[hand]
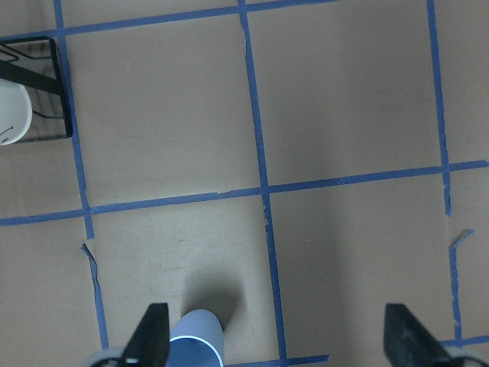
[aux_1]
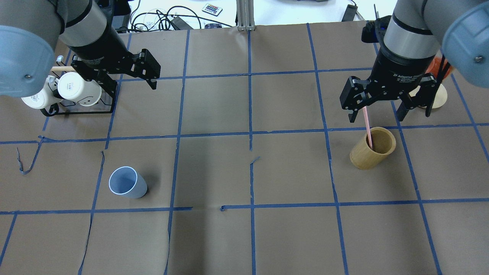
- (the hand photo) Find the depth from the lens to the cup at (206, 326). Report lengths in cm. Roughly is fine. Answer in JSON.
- {"estimate_cm": 43}
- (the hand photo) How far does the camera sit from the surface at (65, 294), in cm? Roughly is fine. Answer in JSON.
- {"estimate_cm": 48}
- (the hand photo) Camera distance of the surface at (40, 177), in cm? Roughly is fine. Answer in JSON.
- {"estimate_cm": 47}
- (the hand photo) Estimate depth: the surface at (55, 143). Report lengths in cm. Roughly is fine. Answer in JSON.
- {"estimate_cm": 46}
